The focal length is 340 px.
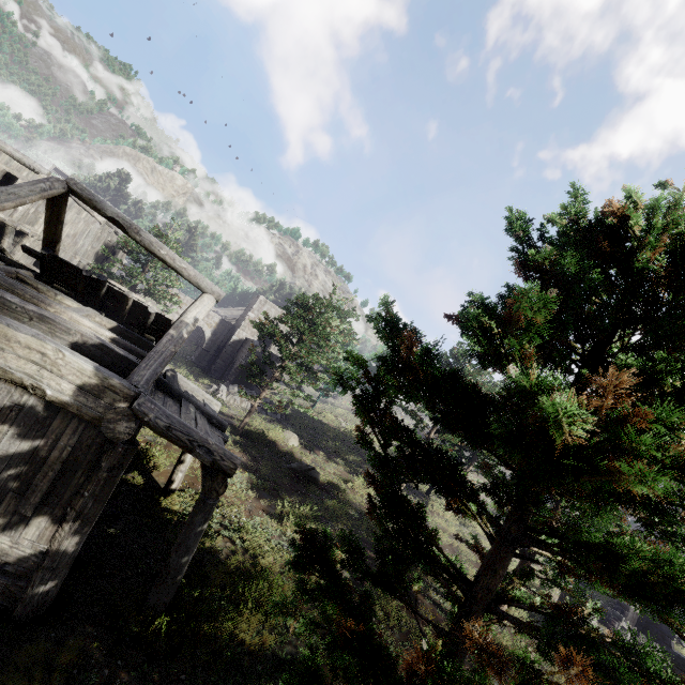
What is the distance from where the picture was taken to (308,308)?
1897 cm

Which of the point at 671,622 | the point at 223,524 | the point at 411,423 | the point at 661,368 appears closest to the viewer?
the point at 661,368

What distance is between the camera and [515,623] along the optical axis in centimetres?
400

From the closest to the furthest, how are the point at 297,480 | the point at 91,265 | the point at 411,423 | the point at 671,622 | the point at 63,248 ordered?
1. the point at 671,622
2. the point at 297,480
3. the point at 63,248
4. the point at 91,265
5. the point at 411,423

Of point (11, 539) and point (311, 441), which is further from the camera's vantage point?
point (311, 441)

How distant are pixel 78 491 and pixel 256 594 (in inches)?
186

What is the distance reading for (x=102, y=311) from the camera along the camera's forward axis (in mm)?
13094

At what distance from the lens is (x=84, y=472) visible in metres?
6.09

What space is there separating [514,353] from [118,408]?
21.1 feet

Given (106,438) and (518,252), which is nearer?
(518,252)

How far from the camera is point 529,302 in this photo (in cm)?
289

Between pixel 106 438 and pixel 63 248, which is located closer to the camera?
pixel 106 438

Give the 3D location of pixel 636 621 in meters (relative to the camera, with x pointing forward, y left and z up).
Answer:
(21.27, -18.24, -17.31)

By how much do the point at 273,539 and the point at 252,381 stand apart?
9046 millimetres

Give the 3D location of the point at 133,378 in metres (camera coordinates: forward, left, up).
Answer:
(6.69, 4.09, -0.70)

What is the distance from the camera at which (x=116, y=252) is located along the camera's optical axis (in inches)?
1008

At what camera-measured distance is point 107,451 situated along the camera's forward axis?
6.16m

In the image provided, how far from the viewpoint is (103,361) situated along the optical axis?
800 centimetres

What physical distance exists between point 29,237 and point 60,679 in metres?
21.6

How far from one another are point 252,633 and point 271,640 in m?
0.46

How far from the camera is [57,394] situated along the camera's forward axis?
5797mm

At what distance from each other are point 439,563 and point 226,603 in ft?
18.9

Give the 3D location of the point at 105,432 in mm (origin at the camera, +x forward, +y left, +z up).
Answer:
(6059, 4194, -1600)
